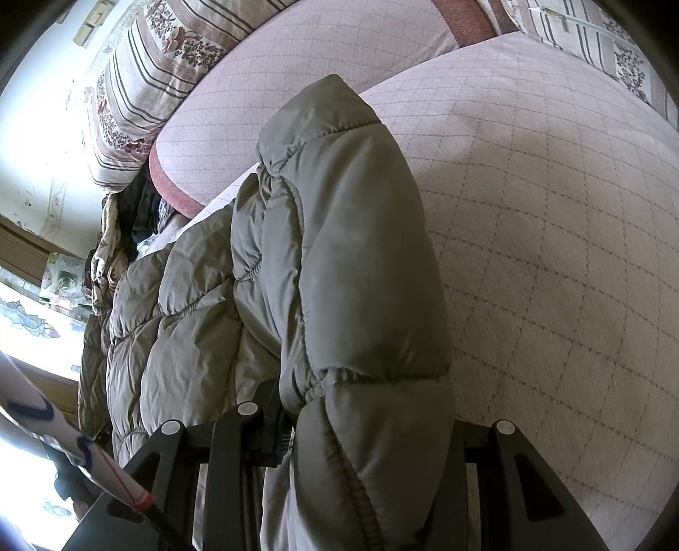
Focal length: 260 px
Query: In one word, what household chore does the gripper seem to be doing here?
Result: Folding
Query: Which sits further from the lens, the spot at [199, 458] or the spot at [162, 213]?
Result: the spot at [162, 213]
Query: Depth check: is the spot at [223, 181] in front of the jacket at pixel [340, 262] from the camera's point of view?
Result: nope
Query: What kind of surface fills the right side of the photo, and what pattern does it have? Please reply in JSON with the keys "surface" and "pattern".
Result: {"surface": "pale pink fabric", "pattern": "stitched grid"}
Query: which one is more distant the spot at [511, 244] or the spot at [216, 429]
Result: the spot at [511, 244]
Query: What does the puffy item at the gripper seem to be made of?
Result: Padded, quilted fabric
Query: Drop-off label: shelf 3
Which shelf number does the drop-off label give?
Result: Shelf 3
